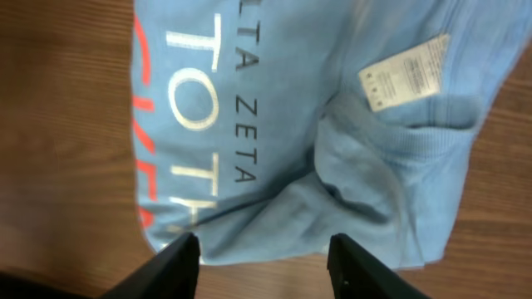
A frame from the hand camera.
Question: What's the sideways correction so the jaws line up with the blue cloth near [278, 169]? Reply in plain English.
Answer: Should be 0.9 cm to the right.

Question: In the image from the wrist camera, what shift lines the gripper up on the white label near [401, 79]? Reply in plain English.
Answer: Shift it 7.5 cm to the right and 4.5 cm up.

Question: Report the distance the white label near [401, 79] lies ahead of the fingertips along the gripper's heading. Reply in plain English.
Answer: 7.8 cm along the approach axis.

